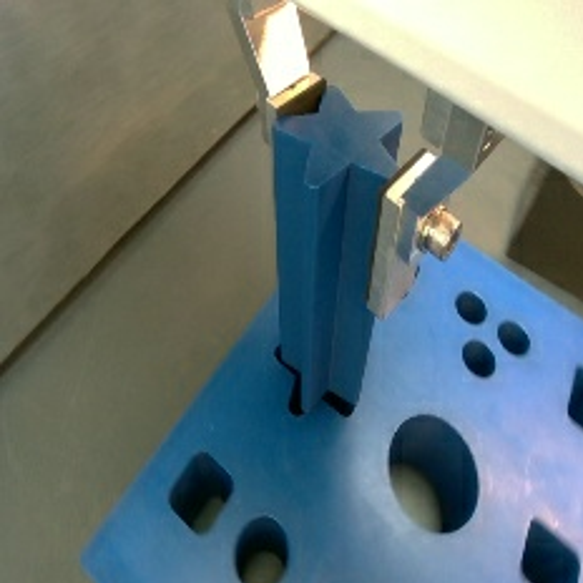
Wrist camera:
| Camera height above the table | 23 cm |
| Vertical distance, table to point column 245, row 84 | 2 cm |
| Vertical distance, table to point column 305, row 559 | 5 cm |
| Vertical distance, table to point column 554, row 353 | 5 cm |
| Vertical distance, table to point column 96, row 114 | 5 cm |
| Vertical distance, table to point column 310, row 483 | 5 cm |
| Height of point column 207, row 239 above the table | 0 cm |
